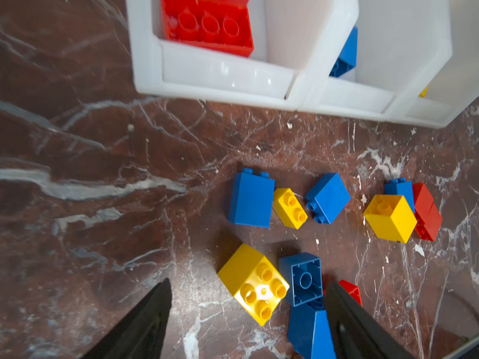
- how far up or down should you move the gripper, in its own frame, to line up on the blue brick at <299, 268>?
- Down: 5.9 cm.
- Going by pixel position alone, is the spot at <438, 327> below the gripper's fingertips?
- Yes.
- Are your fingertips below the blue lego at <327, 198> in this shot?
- Yes.
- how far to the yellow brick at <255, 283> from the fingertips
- 4.2 cm.
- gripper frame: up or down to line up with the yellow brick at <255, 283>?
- Down.
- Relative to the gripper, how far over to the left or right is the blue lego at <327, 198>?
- Right: 7.8 cm.
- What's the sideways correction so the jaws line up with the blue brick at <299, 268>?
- Right: 4.7 cm.
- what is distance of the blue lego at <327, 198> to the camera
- 19.5 cm.
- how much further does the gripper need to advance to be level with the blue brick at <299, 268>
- 6.4 cm.
